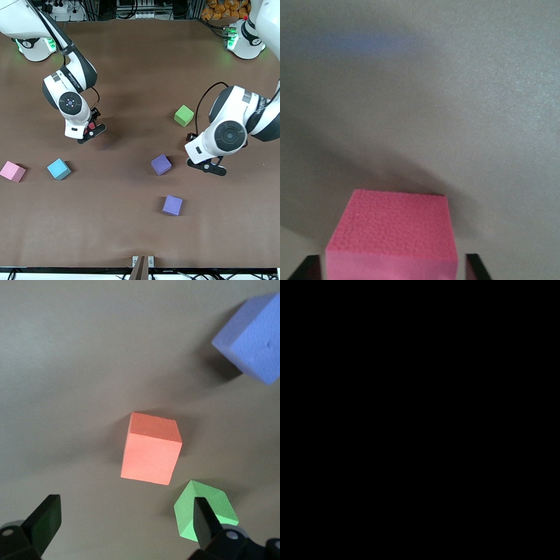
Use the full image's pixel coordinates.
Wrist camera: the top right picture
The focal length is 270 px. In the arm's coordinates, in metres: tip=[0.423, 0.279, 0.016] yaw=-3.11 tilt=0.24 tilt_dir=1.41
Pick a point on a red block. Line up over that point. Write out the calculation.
Red block: at (391, 254)
Where the gripper would land: (394, 259)
Error right in the picture ≈ 0.003 m
Error up in the picture ≈ 0.036 m
Picture right, in the arm's axes = (cos(yaw), sin(yaw)) = (cos(-3.11), sin(-3.11)) = (-1.000, -0.032)
Picture up, in the arm's axes = (-sin(yaw), cos(yaw)) = (0.032, -1.000)
Move = error right × picture right + error up × picture up = 0.003 × (-1.000, -0.032) + 0.036 × (0.032, -1.000) = (-0.002, -0.036) m
New position = tip + move = (0.423, 0.279) + (-0.002, -0.036) = (0.421, 0.243) m
Length of the move = √((-0.002)² + (-0.036)²) = 0.036 m
Lined up before the move (within 0.02 m)? 0.036 ≥ 0.02, so no
